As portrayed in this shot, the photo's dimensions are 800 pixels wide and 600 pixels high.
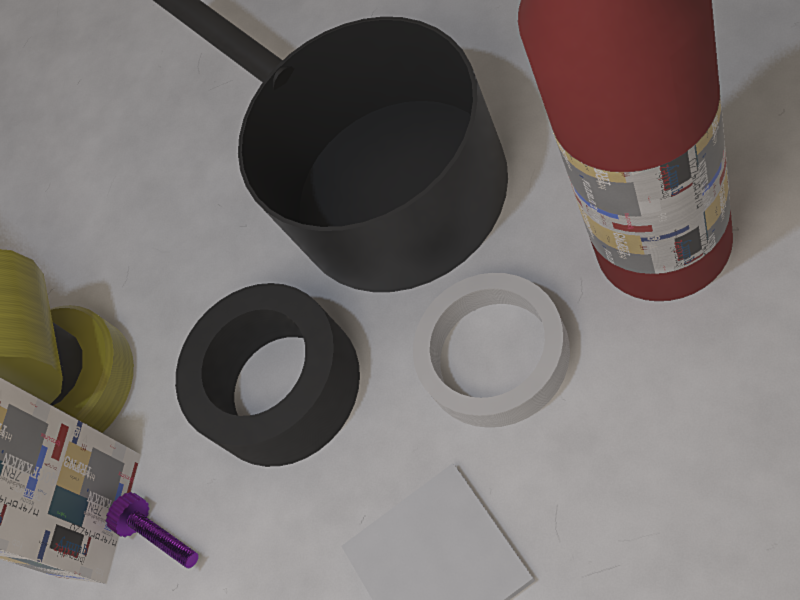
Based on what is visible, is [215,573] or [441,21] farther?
[441,21]

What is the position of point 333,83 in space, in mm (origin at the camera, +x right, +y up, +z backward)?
(-49, 161, -747)

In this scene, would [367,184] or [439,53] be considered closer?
[439,53]

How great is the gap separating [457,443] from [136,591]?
24.0 cm

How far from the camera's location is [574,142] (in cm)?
50.7

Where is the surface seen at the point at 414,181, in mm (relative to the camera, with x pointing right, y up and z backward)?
(11, 87, -741)

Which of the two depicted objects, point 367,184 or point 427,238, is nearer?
point 427,238

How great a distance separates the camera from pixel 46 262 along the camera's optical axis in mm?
834

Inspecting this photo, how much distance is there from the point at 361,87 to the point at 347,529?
0.328 metres

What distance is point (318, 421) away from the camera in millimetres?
652

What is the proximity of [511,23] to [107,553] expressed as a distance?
492 mm

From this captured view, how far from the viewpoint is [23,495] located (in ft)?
2.002

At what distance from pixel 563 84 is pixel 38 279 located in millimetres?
415

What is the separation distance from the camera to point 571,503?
0.605 meters

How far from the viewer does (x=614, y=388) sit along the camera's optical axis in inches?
24.70

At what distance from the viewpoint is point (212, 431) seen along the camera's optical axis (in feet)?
2.143

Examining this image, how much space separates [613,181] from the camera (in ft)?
1.714
